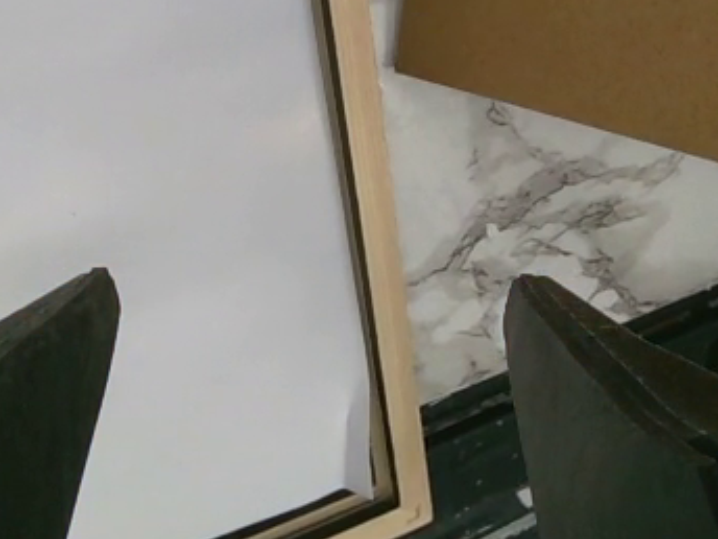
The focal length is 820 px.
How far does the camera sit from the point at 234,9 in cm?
28.1

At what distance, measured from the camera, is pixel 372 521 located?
14.27 inches

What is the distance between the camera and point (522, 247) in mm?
371

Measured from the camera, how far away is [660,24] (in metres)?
0.229

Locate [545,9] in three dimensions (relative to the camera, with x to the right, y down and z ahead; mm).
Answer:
(60, -84, 257)

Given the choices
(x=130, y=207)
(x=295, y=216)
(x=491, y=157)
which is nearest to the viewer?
(x=130, y=207)

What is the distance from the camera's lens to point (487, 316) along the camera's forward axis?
376 millimetres

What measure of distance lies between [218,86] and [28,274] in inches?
3.68

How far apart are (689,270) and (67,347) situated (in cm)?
36.5

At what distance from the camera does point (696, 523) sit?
2.90 inches

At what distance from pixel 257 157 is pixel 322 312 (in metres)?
0.072

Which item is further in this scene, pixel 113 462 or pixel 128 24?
pixel 113 462

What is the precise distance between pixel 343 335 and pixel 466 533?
137 millimetres

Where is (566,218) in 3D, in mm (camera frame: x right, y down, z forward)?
(95, -24, 375)

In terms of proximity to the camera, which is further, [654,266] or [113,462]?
[654,266]

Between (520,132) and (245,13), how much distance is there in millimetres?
132

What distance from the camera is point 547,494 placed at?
12.5cm

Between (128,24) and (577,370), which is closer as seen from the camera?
(577,370)

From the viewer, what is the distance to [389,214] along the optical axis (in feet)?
1.052

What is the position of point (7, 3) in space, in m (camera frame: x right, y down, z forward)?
(-0.112, -0.085, 0.252)

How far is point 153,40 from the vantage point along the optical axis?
0.274 metres

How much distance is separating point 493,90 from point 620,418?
20.5 centimetres

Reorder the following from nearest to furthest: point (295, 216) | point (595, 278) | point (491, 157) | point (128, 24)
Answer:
1. point (128, 24)
2. point (295, 216)
3. point (491, 157)
4. point (595, 278)
